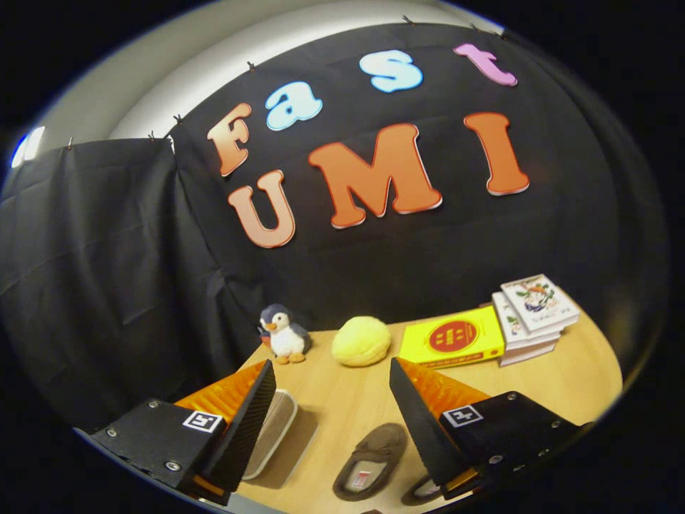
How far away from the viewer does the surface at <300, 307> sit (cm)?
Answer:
104.0 centimeters
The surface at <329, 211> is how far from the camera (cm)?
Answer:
82.6 centimeters
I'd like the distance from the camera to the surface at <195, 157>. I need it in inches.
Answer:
38.7 inches
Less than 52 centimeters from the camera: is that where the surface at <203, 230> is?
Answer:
no
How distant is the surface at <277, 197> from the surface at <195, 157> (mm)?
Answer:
654 millimeters
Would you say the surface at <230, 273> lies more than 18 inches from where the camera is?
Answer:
yes
